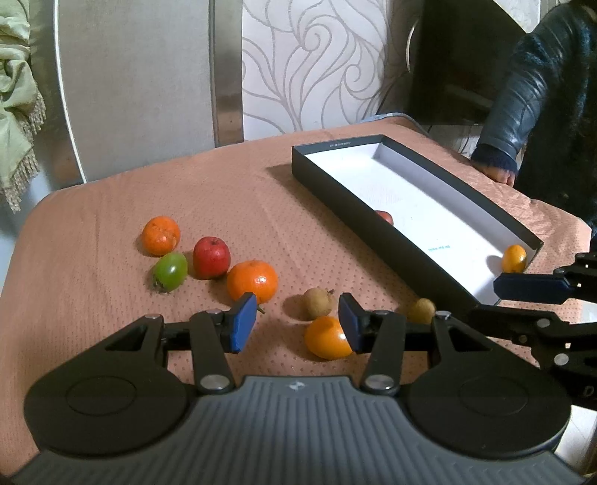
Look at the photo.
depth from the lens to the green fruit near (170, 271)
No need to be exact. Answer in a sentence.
Relative to the camera, the green fruit near (170, 271) sits at a depth of 8 inches.
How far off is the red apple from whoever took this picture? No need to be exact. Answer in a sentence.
The red apple lies at roughly 9 inches from the camera.
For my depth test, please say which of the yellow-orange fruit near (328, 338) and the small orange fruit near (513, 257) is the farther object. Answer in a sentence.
Comparing how far the yellow-orange fruit near (328, 338) and the small orange fruit near (513, 257) are from the camera, the farther is the small orange fruit.
